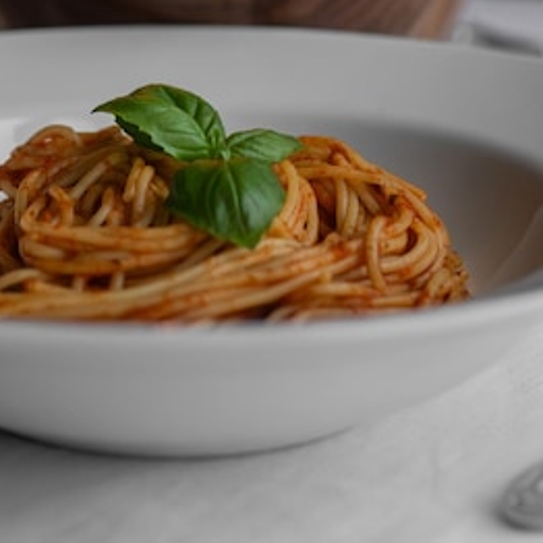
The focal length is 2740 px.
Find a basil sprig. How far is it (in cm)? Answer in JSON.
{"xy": [208, 160], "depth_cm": 69.8}
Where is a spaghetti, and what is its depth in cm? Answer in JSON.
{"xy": [173, 266], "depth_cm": 68.6}
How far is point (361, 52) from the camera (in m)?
0.810
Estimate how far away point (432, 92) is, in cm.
79.3
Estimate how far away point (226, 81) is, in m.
0.806
